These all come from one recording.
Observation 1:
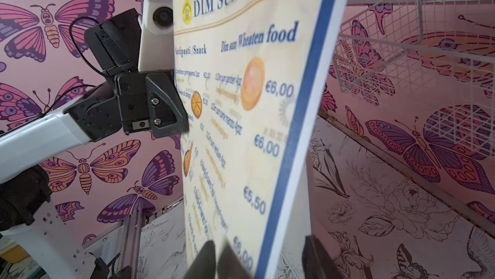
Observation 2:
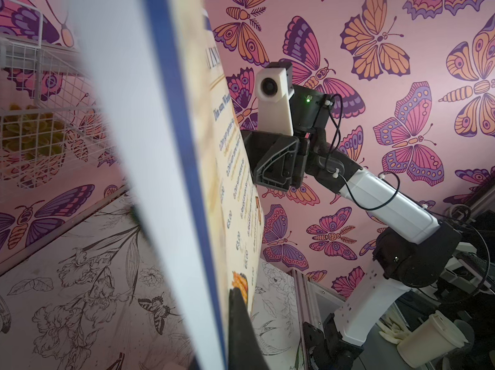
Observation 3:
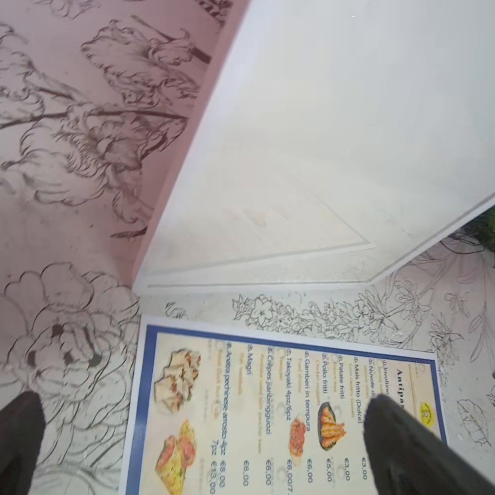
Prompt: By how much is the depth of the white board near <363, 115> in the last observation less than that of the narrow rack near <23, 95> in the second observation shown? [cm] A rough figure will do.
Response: 19 cm.

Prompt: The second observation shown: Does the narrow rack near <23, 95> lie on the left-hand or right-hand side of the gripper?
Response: Left.

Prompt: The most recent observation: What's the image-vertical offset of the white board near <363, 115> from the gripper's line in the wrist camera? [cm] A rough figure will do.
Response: Up by 6 cm.

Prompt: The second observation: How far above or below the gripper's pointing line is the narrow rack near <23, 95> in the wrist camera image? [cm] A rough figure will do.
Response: Up by 5 cm.

